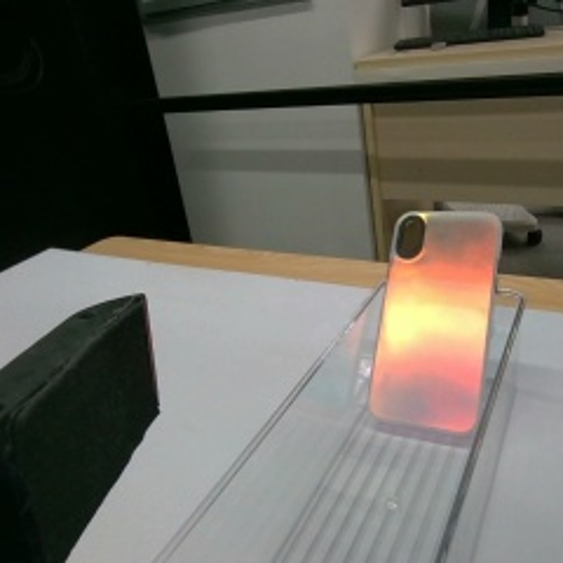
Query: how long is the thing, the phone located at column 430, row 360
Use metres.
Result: 0.142
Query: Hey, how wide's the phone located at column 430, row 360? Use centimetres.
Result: 7.0
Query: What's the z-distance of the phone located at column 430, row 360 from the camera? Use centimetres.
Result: 32.6
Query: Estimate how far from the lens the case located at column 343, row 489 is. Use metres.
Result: 0.293
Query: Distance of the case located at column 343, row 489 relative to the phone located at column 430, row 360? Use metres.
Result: 0.095
